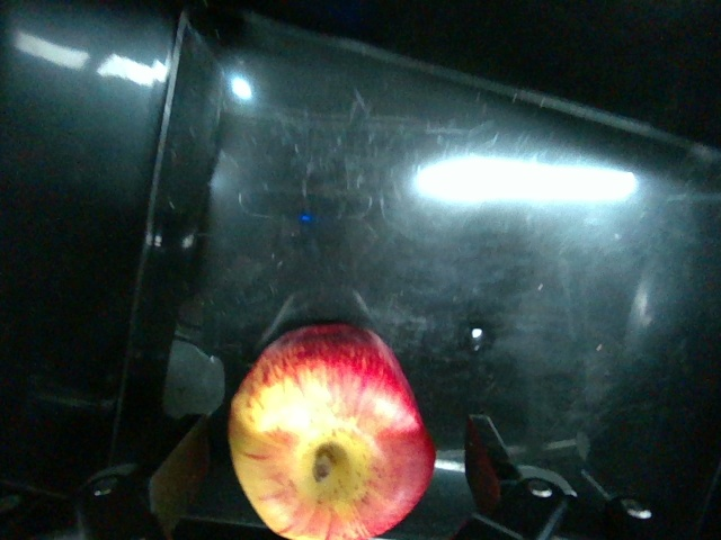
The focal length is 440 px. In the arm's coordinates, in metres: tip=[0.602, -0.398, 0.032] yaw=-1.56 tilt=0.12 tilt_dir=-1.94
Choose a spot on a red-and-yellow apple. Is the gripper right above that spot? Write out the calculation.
Red-and-yellow apple: at (332, 433)
Spot straight below the gripper: (336, 439)
Offset right in the image ≈ -0.002 m
Offset up in the image ≈ 0.019 m
Image right, in the arm's axes = (cos(yaw), sin(yaw)) = (cos(-1.56), sin(-1.56)) = (0.011, -1.000)
Image up, in the arm's axes = (-sin(yaw), cos(yaw)) = (1.000, 0.011)
Move = offset right * image right + offset up * image up = -0.002 * (0.011, -1.000) + 0.019 * (1.000, 0.011) = (0.019, 0.002) m
Target = tip + move = (0.602, -0.398) + (0.019, 0.002) = (0.621, -0.396) m
Distance to move = sqrt(0.019^2 + 0.002^2) = 0.019 m
Lined up (within 0.02 m)? 0.019 < 0.02, so yes
